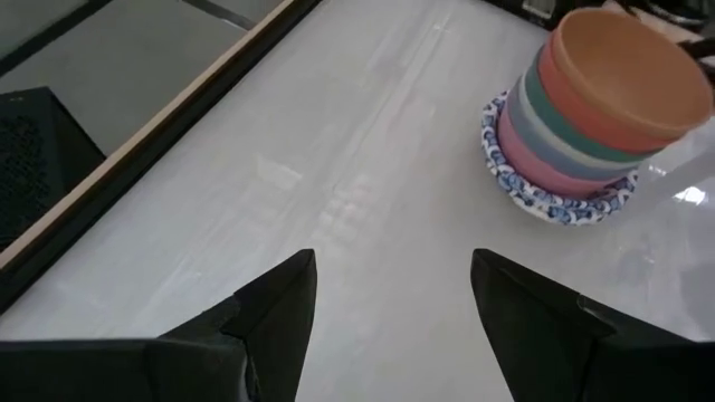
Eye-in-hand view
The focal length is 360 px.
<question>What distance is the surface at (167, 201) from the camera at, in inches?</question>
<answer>approximately 15in</answer>
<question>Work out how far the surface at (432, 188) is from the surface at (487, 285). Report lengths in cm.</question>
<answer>approximately 32cm</answer>
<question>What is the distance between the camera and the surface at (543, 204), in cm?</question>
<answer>approximately 34cm</answer>
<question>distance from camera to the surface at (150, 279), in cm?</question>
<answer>approximately 33cm</answer>
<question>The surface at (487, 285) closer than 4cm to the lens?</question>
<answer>no</answer>
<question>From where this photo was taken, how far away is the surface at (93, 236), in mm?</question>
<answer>approximately 346mm</answer>
